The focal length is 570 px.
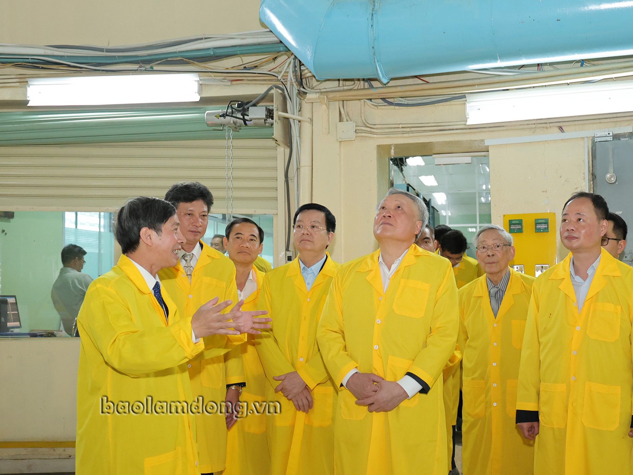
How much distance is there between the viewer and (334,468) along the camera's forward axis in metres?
2.83

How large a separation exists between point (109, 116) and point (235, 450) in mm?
2975

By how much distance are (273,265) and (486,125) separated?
216 centimetres

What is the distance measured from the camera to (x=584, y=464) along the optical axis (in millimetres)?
2693

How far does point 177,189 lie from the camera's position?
3.27 m

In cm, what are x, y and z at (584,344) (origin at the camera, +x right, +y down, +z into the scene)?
(129, 51, 275)

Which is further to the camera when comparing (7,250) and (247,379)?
(7,250)

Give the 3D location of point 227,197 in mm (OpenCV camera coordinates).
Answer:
(-787, -355, 5033)

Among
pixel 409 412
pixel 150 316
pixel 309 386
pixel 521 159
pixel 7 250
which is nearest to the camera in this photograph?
pixel 150 316

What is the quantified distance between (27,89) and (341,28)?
2.74 meters

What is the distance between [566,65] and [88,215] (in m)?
4.26

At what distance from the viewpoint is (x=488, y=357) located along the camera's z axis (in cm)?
357

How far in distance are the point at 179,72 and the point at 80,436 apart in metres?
3.40

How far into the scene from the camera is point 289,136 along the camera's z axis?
475cm

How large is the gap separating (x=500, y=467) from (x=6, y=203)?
15.0ft

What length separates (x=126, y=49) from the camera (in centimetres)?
460

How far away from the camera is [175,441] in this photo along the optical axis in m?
2.08

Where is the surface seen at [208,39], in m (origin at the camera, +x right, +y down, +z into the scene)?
(-0.85, -1.57, 4.50)

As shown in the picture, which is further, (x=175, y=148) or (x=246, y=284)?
(x=175, y=148)

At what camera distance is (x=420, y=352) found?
2.58m

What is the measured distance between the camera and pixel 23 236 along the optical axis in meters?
5.29

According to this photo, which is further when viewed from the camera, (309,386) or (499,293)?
(499,293)

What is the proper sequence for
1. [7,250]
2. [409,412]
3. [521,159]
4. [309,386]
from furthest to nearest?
1. [7,250]
2. [521,159]
3. [309,386]
4. [409,412]
